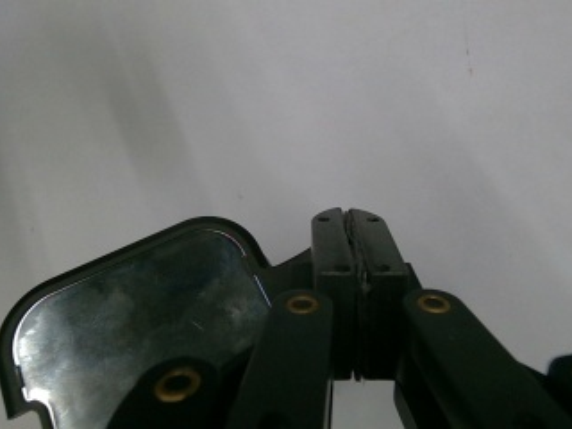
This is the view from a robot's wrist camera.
Prompt: From where the camera stands, is the point at column 451, row 308 or the point at column 177, row 86 closer? Answer in a sentence.
Response: The point at column 451, row 308 is nearer.

Prompt: Measure the straight-line distance from the point at column 397, row 133 to the point at column 113, row 24. Tell me briefly.
Response: ~202 millimeters

Prompt: What's the depth to the point at column 397, row 133? Answer in a sentence.
Response: The depth is 217 millimeters.

Prompt: The point at column 354, row 406 is it farther from camera than the point at column 245, row 190?
Response: no

Prompt: For this image, determine the depth of the point at column 113, row 24. Tell me briefly.
Response: Around 266 millimeters.

Prompt: What's the camera depth reading for the point at column 106, row 161? Tell me briefly.
Response: Maybe 235 millimeters.

Prompt: What's the spatial distance between the point at column 451, row 308 and the point at column 177, row 86? Answer in a sentence.
Response: I'd say 223 millimeters.

Prompt: Straight-line distance, the point at column 245, row 190 to the point at column 106, row 161? Answer in a sentence.
Response: I get 87 millimeters.

